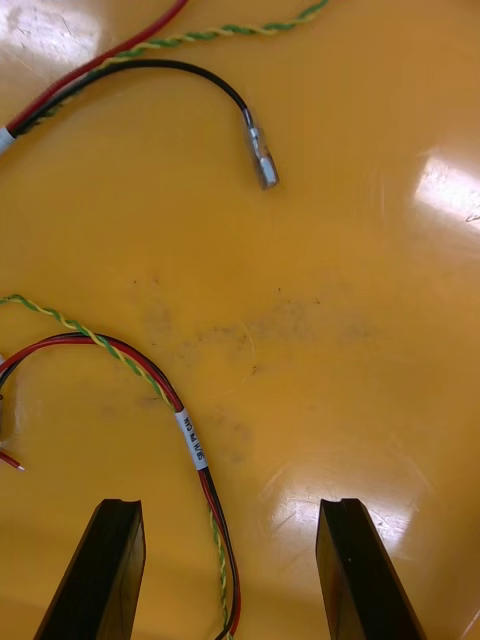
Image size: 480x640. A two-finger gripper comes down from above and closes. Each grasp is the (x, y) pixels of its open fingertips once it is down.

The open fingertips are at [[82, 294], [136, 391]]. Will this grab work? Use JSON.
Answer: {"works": false, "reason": "slips"}

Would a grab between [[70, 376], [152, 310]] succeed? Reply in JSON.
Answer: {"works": true}

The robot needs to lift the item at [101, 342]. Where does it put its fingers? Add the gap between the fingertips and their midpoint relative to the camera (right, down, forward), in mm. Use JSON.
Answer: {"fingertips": [[82, 366], [134, 311]], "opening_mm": 27, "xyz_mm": [-40, 6, 129]}

